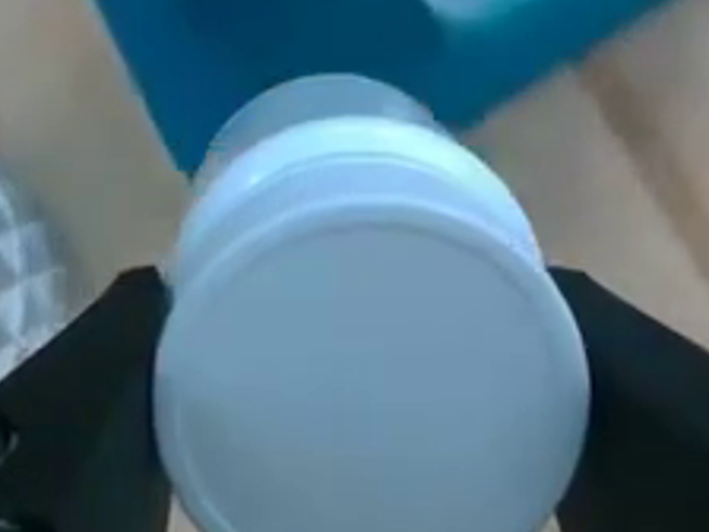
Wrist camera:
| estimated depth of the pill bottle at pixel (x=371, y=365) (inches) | 3.3 |
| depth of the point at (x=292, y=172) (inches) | 3.4 |
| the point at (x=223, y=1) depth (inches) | 13.3 |
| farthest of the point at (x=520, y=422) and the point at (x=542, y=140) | point at (x=542, y=140) |
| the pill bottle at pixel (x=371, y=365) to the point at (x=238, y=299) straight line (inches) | 0.5 |
